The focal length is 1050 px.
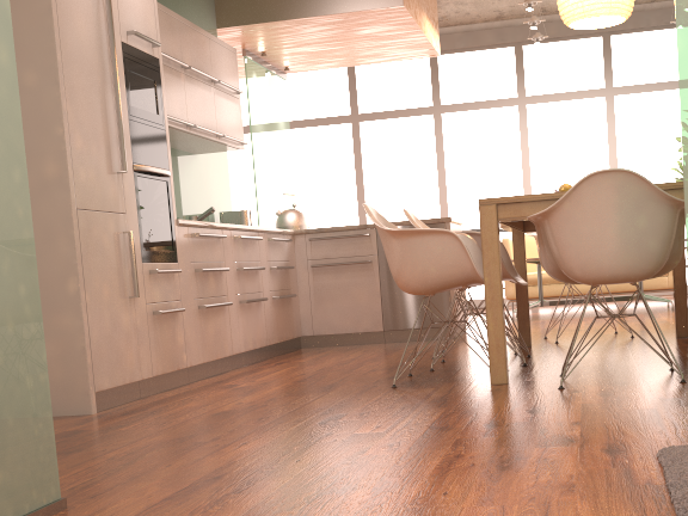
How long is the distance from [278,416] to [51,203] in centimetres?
144

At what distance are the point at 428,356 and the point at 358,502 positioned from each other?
4.02 metres

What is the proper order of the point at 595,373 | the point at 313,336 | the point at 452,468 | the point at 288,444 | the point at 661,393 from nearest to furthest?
1. the point at 452,468
2. the point at 288,444
3. the point at 661,393
4. the point at 595,373
5. the point at 313,336

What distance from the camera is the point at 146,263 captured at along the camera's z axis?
5350 millimetres

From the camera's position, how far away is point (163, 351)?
17.9 feet

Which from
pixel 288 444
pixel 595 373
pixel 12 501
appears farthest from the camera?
pixel 595 373

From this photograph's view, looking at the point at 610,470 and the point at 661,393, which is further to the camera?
the point at 661,393

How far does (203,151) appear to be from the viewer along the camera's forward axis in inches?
317

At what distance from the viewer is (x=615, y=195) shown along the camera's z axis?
414cm

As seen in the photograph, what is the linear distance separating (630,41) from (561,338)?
6512mm

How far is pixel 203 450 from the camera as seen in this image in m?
3.35

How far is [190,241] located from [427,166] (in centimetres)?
734

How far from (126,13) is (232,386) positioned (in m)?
1.93

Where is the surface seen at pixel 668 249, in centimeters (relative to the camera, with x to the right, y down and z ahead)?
(132, -4, 426)

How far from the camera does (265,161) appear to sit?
397 inches

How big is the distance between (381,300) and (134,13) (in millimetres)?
3137

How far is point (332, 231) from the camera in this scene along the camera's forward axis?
797 centimetres

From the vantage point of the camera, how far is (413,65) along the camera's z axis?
1303cm

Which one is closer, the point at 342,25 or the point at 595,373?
the point at 595,373

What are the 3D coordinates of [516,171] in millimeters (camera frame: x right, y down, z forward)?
(2073, -1029, 12745)

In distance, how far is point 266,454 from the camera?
3.18 metres

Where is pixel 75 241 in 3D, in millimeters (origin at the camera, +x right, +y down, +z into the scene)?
(-1160, -64, 4646)
